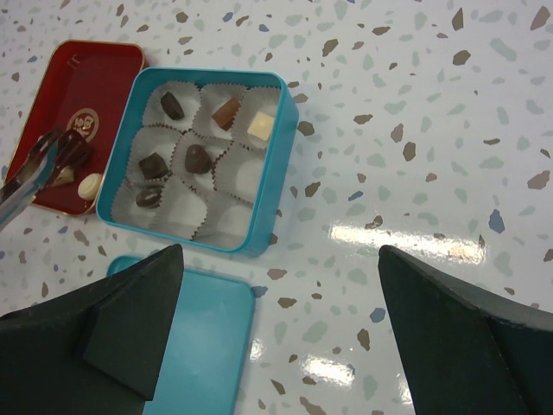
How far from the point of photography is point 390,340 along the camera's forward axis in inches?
12.30

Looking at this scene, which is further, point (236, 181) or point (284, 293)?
point (236, 181)

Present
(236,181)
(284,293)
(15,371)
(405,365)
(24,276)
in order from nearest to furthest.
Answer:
(15,371)
(405,365)
(284,293)
(236,181)
(24,276)

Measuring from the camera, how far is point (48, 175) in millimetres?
401

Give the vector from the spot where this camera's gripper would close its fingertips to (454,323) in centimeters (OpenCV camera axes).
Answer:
(4.4, 1.0, -6.5)

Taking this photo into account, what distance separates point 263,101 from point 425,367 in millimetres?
333

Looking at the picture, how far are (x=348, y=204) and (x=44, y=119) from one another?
1.480 feet

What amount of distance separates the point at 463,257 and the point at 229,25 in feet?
1.272

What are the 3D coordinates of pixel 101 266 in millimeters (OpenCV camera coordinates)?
(-223, 66, 414)

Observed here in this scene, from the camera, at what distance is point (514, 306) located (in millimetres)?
81

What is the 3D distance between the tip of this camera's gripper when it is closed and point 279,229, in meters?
0.213

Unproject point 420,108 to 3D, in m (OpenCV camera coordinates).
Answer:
(0.141, -0.107, 0.347)

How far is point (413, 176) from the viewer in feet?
1.101

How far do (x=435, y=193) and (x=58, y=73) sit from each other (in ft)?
1.758

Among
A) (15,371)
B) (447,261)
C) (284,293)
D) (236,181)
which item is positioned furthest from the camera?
(236,181)

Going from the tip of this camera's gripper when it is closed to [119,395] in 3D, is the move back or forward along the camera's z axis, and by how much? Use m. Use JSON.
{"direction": "back", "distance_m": 0.057}

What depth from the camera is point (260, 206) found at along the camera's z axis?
1.047ft

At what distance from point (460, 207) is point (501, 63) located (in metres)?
0.152

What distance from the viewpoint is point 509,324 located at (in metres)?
0.064

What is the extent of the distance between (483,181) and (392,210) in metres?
0.087

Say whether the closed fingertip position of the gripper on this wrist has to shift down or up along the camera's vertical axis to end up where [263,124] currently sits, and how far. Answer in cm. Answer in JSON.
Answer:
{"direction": "up", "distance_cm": 11.4}

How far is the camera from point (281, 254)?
1.169ft

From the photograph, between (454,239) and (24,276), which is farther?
(24,276)

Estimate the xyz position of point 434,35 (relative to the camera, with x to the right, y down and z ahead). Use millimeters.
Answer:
(161, -188, 358)

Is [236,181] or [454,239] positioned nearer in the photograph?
[454,239]

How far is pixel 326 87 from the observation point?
1.248 feet

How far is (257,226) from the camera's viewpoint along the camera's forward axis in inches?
12.69
